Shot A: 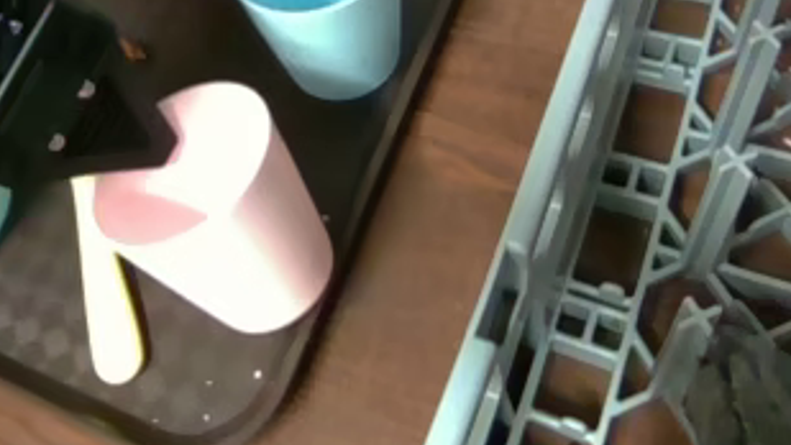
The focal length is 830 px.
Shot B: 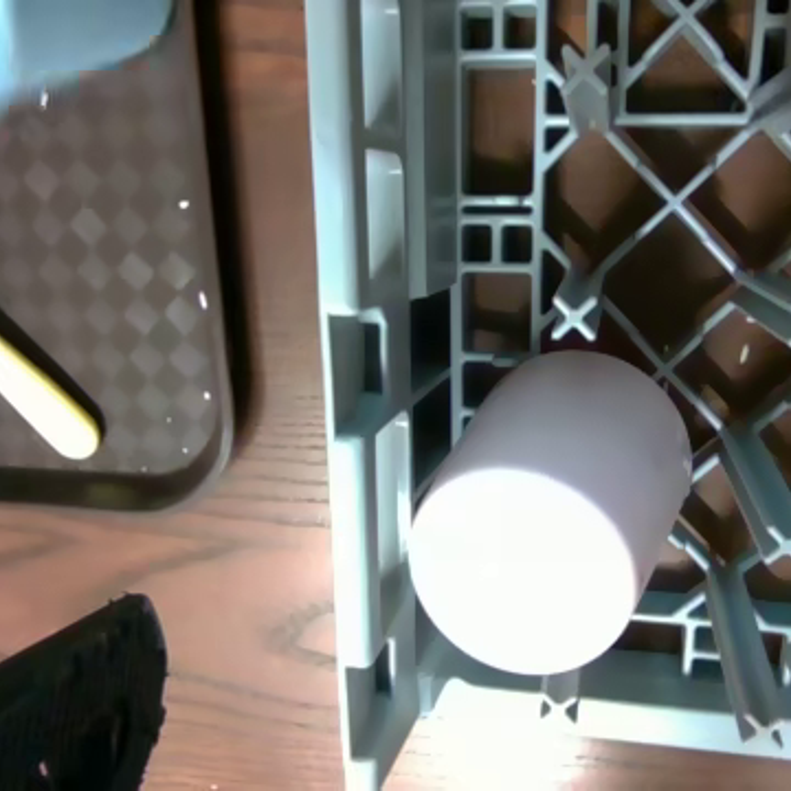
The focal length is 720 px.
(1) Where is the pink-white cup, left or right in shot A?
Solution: left
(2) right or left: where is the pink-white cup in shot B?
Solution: right
